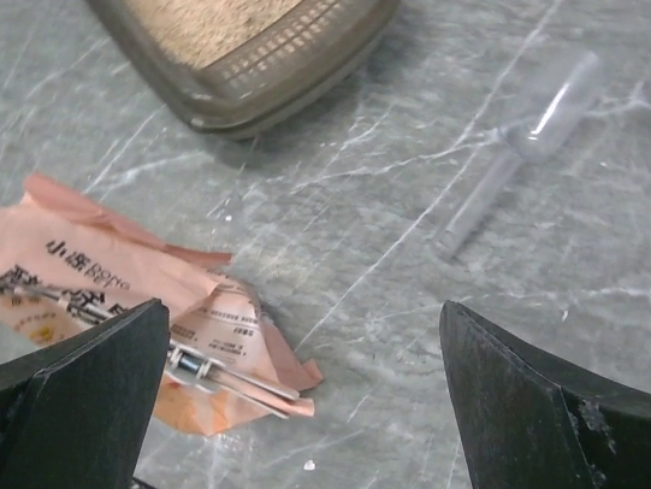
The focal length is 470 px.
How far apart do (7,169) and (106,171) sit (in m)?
0.12

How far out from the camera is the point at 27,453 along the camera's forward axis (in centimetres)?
7.7

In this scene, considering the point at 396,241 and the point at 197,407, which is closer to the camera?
the point at 197,407

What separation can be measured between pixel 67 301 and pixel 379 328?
0.26 m

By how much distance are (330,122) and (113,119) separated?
0.791 ft

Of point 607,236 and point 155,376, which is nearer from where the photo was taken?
point 155,376

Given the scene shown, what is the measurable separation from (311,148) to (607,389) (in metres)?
0.43

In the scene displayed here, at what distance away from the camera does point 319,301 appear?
44.8 centimetres

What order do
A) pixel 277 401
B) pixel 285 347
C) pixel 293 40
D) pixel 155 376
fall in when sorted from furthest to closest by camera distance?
pixel 293 40 > pixel 285 347 > pixel 277 401 > pixel 155 376

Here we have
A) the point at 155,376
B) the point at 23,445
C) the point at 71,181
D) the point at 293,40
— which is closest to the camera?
the point at 23,445

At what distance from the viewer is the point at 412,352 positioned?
0.43 m

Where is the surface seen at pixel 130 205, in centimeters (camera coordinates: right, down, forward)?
(-20.4, -4.1, 49.1)

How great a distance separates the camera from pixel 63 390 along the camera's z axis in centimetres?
8.7

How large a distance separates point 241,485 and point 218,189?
0.28 metres

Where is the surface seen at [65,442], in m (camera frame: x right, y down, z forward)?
(-0.050, 0.038, 0.088)

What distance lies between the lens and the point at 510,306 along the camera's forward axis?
0.43 metres

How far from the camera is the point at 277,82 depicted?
16.81 inches

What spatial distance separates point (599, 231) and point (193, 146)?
412 mm

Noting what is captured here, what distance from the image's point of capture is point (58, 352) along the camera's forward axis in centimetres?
9.7

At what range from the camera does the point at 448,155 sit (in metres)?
0.47

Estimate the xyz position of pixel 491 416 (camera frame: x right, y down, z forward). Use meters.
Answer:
(0.036, 0.038, 0.103)

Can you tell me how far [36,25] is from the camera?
0.56 meters
